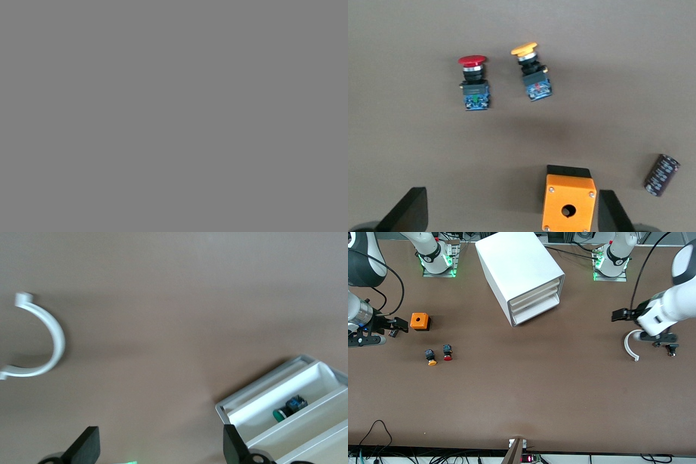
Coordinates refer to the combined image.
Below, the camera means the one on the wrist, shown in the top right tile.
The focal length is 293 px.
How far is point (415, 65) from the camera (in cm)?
44.6
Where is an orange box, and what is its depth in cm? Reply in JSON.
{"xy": [568, 211], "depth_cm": 43.6}
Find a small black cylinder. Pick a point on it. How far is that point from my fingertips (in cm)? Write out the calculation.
Where the fingertips would meet: pixel (515, 196), depth ≈ 16.4 cm
Small black cylinder: pixel (661, 174), depth ≈ 45.3 cm
Ahead = object depth - fingertip depth = 45.3 - 16.4 = 28.9 cm
Right of the fingertips ≈ 20.9 cm
Down from the fingertips ≈ 7.2 cm
Distance = √(ahead² + right² + down²) = √(28.9² + 20.9² + 7.2²) = 36.4 cm
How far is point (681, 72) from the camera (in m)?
0.439
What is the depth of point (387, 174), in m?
0.492
